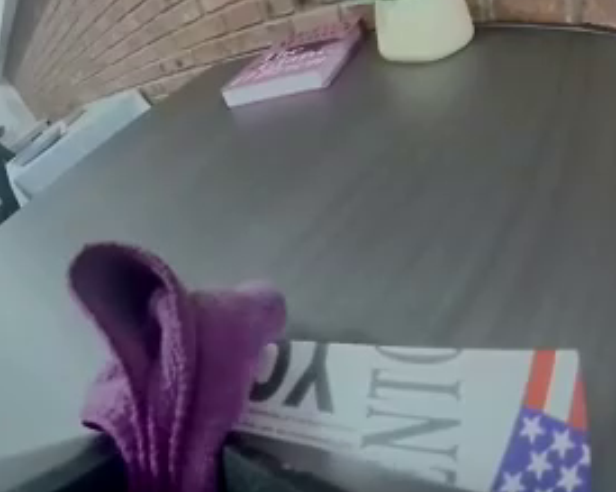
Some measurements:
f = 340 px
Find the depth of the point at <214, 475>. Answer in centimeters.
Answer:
8.3 centimeters from the camera.
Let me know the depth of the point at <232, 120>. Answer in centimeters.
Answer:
About 44.8 centimeters from the camera.
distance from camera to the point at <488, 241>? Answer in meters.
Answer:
0.195 meters or so.
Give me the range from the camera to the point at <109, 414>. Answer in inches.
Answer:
Somewhere near 3.0 inches.
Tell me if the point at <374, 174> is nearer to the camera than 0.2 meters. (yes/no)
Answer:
No
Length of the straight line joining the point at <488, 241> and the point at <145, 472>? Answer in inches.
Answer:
7.8 inches
